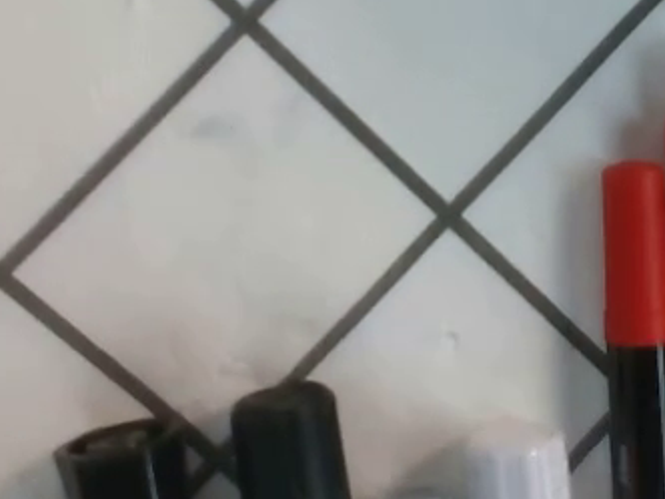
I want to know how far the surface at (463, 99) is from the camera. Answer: It's roughly 17.1cm from the lens.
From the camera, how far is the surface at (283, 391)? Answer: The surface at (283, 391) sits about 16.7cm away.
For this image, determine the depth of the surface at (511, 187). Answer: 17.3cm or so.
